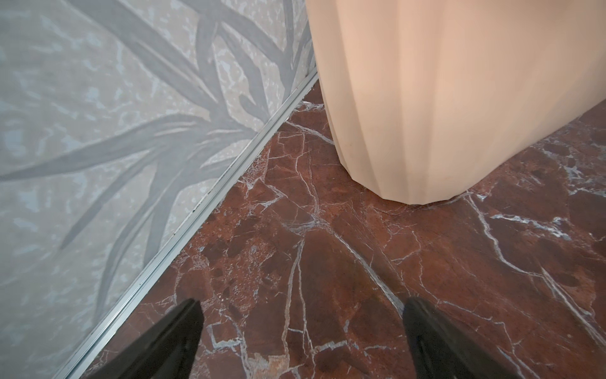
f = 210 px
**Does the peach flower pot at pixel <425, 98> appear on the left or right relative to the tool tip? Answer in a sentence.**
Relative to my fingers, the peach flower pot at pixel <425, 98> is on my right.

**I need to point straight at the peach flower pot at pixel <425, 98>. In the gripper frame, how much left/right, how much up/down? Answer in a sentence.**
The sideways and vertical offset from the gripper's axis to the peach flower pot at pixel <425, 98> is 0.058 metres right and 0.078 metres up.

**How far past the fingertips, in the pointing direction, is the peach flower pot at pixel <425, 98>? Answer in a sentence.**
Moving straight along its axis, the tool tip reaches the level of the peach flower pot at pixel <425, 98> after 0.043 metres.

